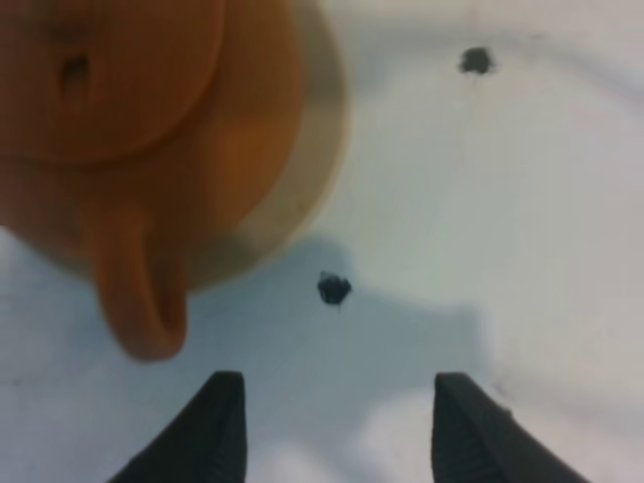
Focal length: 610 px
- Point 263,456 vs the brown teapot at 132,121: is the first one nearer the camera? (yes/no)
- No
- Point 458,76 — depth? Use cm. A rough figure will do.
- 19 cm or so.
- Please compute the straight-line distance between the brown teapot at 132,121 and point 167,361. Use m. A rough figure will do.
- Roughly 0.09 m.
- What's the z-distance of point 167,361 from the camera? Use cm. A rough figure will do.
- 18 cm from the camera.
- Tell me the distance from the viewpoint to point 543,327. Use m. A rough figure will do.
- It's 0.18 m away.
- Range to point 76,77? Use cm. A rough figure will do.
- That's 12 cm.
